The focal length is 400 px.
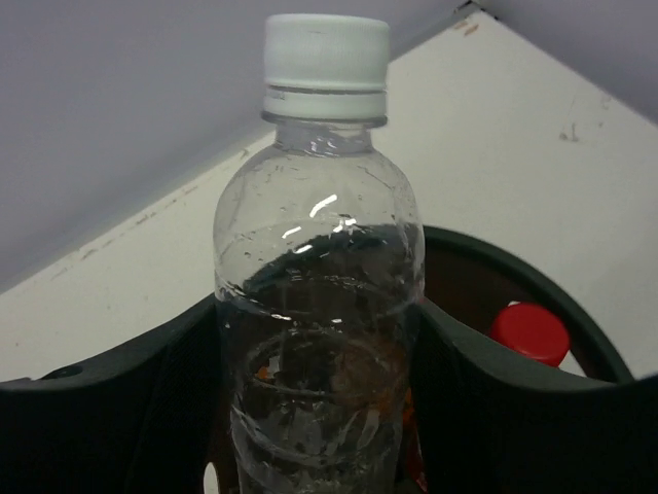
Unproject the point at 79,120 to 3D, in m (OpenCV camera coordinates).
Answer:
(-0.270, -0.136, 0.417)

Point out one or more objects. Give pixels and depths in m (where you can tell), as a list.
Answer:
- red cap (531, 332): 0.176 m
- clear bottle (321, 257)

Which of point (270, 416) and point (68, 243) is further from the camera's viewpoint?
point (68, 243)

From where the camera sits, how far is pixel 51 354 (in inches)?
17.28

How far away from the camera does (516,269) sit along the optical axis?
18.7 centimetres

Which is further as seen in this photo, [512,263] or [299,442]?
[512,263]

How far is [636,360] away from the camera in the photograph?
0.390 metres

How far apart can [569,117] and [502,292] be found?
1.454 ft

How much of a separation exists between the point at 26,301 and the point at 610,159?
729mm

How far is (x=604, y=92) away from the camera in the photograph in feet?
1.849

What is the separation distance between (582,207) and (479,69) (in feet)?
0.826

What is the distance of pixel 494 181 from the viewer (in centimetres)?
49.0

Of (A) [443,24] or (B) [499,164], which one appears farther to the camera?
(A) [443,24]

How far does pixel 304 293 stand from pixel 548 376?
2.36 inches

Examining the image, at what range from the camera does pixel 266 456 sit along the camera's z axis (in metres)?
0.120

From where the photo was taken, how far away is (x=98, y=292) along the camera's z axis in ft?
1.530

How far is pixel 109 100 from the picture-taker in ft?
1.382

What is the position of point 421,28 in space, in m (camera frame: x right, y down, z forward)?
(0.136, -0.353, 0.633)
